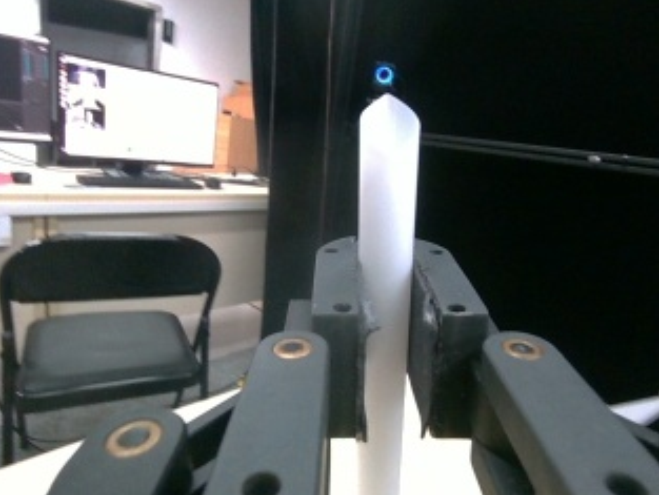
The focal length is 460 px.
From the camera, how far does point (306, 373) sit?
0.064 m

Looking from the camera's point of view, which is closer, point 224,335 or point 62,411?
point 62,411

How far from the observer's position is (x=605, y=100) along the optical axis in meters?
1.131

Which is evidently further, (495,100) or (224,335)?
(224,335)

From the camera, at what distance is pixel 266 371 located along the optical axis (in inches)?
2.54

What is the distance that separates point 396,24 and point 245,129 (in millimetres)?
3218

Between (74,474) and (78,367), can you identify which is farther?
(78,367)

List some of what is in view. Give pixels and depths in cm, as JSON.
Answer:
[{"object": "strip", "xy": [388, 207], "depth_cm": 9.3}]

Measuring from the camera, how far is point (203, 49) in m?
4.522

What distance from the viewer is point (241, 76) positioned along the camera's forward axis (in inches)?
192.79

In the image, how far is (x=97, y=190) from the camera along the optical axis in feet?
4.979

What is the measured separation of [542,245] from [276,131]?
35.77 inches

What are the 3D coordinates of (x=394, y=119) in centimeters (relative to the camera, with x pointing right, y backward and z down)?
(1.3, -9.1, -2.6)

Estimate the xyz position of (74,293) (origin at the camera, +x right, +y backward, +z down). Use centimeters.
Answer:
(-54.7, -98.3, 9.9)

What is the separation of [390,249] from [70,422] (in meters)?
1.858

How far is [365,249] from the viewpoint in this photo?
97 millimetres

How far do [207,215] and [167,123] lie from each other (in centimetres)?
41.6

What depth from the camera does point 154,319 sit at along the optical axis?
1360 mm
